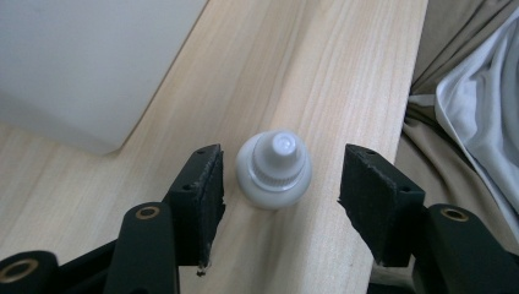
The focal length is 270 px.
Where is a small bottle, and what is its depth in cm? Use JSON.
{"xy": [273, 159], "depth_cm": 10.6}
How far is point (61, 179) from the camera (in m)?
0.15
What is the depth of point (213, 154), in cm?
9.6
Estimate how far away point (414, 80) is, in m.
0.30
